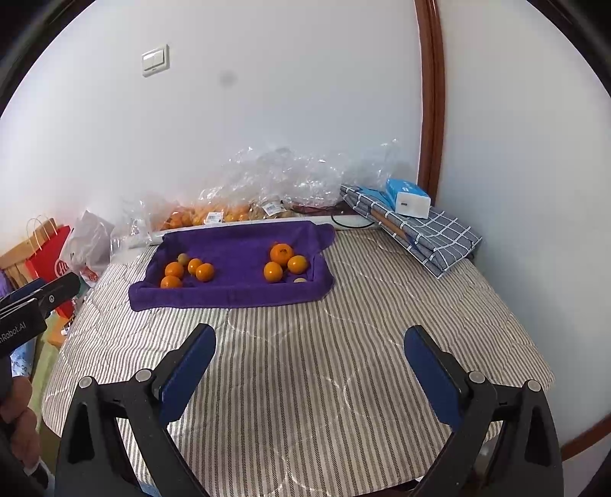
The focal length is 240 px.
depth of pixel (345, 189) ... 22 inches
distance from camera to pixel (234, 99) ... 20 inches
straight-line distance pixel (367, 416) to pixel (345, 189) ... 19 inches
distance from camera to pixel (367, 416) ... 9 inches
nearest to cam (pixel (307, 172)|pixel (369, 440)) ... Pixel (369, 440)
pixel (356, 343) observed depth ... 12 inches
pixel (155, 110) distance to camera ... 18 inches
